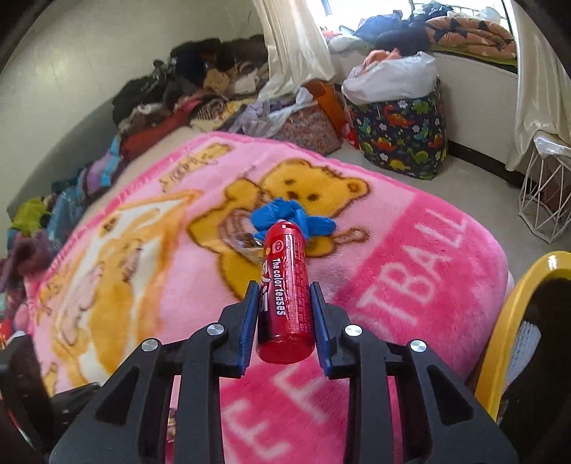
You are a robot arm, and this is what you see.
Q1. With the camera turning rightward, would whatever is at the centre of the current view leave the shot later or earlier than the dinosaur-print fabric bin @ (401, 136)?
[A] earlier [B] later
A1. A

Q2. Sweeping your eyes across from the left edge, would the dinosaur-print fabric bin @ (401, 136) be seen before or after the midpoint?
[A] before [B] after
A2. B

